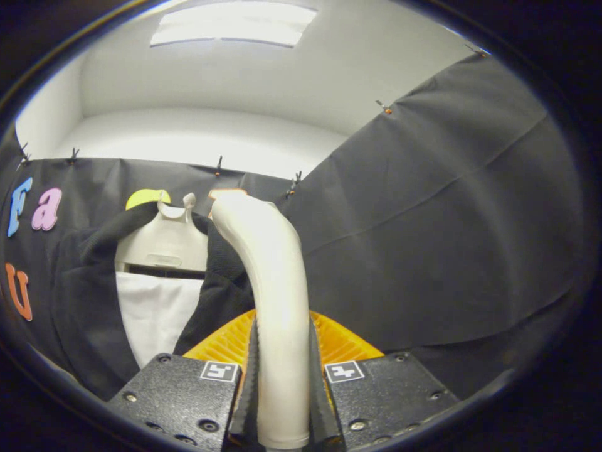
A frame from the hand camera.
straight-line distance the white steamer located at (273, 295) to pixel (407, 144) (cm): 50.3
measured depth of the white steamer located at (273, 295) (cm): 10.8
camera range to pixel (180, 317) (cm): 17.4
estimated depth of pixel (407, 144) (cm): 41.6
